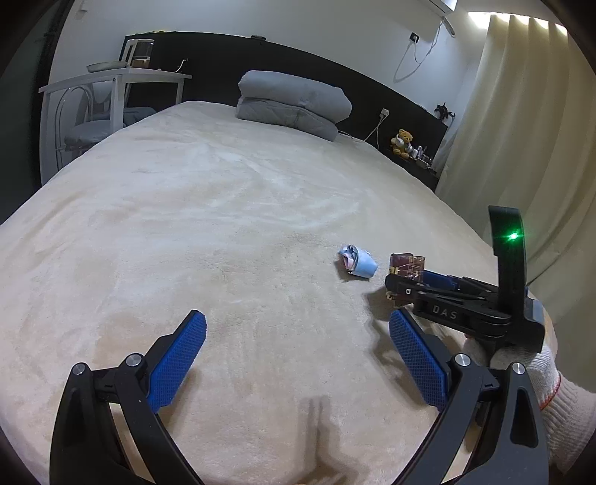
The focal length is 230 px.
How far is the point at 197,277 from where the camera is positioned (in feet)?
0.674

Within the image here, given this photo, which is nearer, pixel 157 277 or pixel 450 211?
pixel 157 277

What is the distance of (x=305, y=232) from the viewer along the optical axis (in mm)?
325

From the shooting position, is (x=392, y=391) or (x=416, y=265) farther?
(x=416, y=265)

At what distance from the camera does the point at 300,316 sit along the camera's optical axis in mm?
215

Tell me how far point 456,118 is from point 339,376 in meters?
2.623

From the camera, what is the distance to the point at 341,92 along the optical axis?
1.231 metres

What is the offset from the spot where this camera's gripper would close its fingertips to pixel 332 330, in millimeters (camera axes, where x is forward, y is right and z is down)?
(83, 33, 44)

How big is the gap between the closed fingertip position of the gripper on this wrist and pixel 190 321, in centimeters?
6.1

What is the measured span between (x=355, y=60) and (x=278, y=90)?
2.971ft

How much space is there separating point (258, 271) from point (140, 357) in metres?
0.178

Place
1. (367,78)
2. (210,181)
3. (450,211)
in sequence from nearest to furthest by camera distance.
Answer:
(210,181) → (450,211) → (367,78)

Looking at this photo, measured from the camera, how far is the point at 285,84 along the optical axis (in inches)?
41.95

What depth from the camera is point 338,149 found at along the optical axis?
104.8 centimetres

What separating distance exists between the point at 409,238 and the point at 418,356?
15.95 inches

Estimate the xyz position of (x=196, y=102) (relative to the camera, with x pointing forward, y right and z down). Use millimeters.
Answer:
(1181, -679, -963)

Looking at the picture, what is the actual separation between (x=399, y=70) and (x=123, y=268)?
7.522 feet

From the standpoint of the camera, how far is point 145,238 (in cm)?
21.8

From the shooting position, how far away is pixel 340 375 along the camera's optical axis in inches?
6.87

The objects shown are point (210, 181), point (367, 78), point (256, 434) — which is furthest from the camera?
point (367, 78)

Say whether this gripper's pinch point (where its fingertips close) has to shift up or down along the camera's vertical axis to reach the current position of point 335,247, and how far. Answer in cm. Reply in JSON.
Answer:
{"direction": "up", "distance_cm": 3.7}

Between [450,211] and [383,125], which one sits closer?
[450,211]

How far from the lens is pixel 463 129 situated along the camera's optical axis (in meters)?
1.441

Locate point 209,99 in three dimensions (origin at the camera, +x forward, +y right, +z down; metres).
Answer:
(1.352, -0.668, -1.116)

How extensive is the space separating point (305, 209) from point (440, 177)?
1976 mm

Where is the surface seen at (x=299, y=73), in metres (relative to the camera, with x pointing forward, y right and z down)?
(1.357, 0.000, -1.315)

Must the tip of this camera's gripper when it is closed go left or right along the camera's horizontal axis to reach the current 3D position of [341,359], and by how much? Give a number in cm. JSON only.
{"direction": "right", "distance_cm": 3.8}
